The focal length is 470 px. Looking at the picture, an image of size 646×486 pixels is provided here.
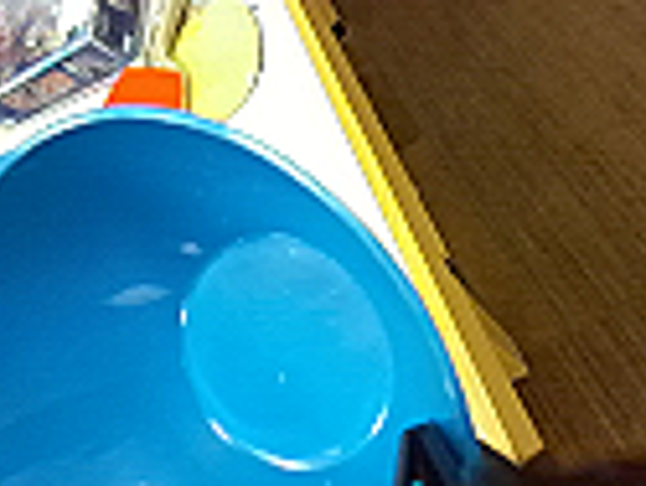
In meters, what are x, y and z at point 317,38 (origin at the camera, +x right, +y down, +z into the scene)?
(-0.004, -0.195, 0.446)

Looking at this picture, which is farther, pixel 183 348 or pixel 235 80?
pixel 235 80

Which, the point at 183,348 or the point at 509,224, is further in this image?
the point at 509,224

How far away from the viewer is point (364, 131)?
0.393 meters

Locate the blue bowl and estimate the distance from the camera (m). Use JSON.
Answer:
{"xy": [193, 312], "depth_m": 0.195}

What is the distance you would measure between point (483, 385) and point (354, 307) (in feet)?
0.564

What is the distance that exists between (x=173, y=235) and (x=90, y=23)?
0.500 meters

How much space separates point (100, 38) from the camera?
0.570 metres

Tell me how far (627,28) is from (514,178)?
1.388ft

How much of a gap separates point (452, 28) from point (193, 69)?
0.976m

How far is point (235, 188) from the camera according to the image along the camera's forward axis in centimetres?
15.9

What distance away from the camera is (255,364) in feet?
0.595

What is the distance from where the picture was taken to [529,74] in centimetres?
111.4

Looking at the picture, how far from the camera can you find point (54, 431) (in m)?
0.179

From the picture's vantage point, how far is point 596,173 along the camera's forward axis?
0.972m

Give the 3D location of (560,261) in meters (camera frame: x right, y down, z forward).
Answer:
(0.514, 0.039, 0.969)

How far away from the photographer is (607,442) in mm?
844

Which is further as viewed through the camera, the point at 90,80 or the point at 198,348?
the point at 90,80
